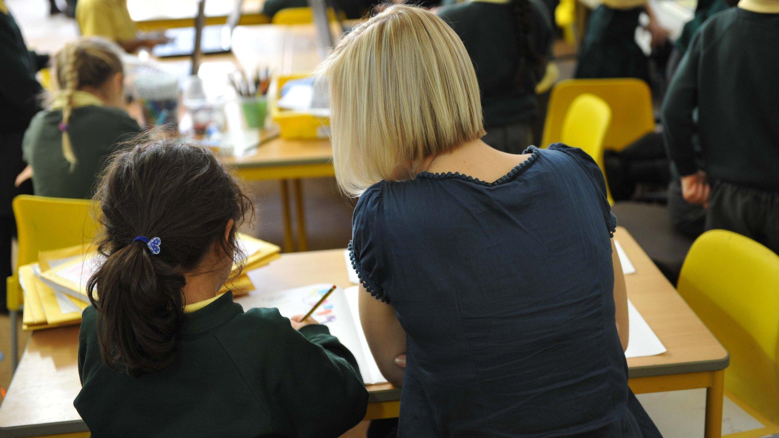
Looking at the blonde woman at (474, 248), how wide is it in m?
0.40
Which is further off, the grey trousers at (510, 137) or the blonde woman at (474, 248)?
grey trousers
Does the child in dark uniform at (190, 324) surpass 0.2 metres in width?
Yes
Could you figure out which of the yellow storage tray at (295, 118) and the child in dark uniform at (190, 324) is farther away?
yellow storage tray
Depth reading at the dark green school sweater at (228, 381) in m?
1.48
